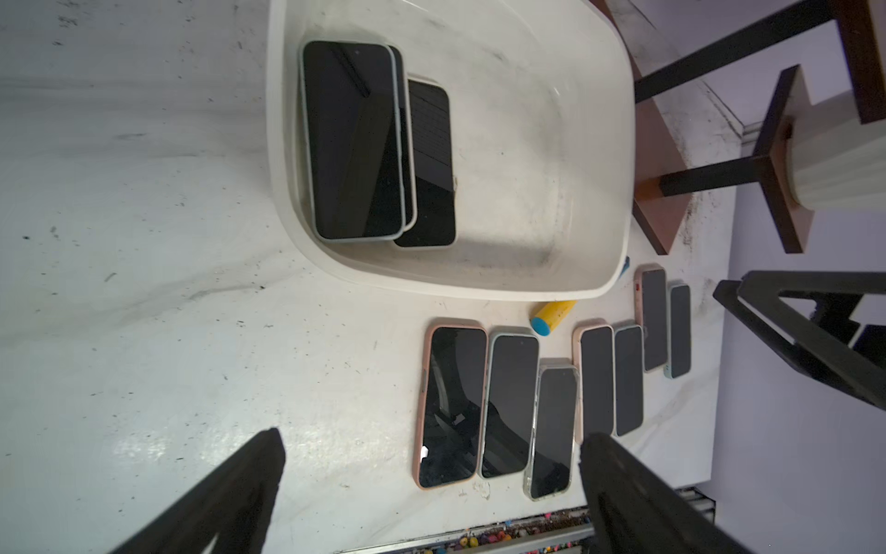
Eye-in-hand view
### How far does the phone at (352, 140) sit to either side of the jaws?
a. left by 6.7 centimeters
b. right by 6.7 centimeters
a.

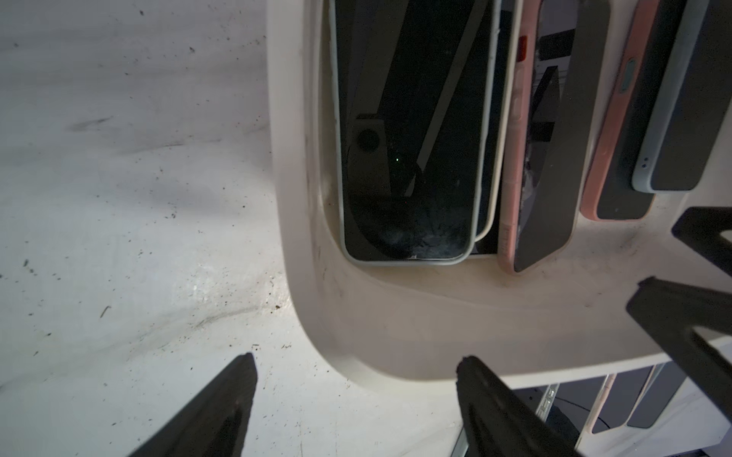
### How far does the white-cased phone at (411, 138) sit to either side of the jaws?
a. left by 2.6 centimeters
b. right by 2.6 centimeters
b.

